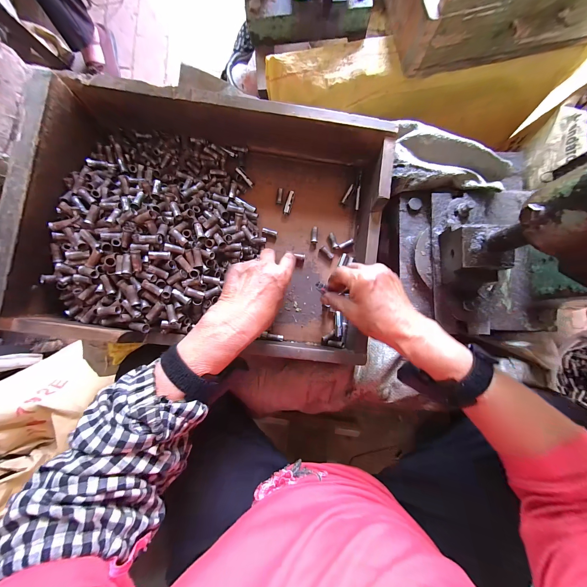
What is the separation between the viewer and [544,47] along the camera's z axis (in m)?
0.446

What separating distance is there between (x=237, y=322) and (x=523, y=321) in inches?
15.82

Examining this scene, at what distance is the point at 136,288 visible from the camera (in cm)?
31.9

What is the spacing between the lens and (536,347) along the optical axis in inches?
14.71

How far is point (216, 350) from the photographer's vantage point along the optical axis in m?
0.271

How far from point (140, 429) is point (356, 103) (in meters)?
0.609

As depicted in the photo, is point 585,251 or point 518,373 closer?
point 585,251

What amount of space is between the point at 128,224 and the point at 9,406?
0.461 m

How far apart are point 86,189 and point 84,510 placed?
354 mm

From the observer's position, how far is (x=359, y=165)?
1.352 ft

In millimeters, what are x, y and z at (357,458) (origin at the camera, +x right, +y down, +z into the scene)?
(164, 427, 668)

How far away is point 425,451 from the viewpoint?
0.412 meters

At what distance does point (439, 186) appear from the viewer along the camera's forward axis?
374 millimetres

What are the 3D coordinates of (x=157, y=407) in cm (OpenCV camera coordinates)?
(-13.3, 11.1, 25.1)

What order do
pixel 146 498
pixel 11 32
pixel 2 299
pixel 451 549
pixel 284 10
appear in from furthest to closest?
pixel 11 32 → pixel 284 10 → pixel 451 549 → pixel 2 299 → pixel 146 498

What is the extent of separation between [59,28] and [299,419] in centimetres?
126.8

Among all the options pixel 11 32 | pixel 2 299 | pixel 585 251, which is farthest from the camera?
pixel 11 32

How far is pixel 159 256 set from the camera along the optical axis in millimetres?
325

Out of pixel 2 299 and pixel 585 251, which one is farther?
pixel 2 299

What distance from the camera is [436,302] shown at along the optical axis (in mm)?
364

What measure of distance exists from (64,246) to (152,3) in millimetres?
1091

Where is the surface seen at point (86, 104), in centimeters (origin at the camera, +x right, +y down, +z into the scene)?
(-28.8, -26.3, 35.9)

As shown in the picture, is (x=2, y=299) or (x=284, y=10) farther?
(x=284, y=10)
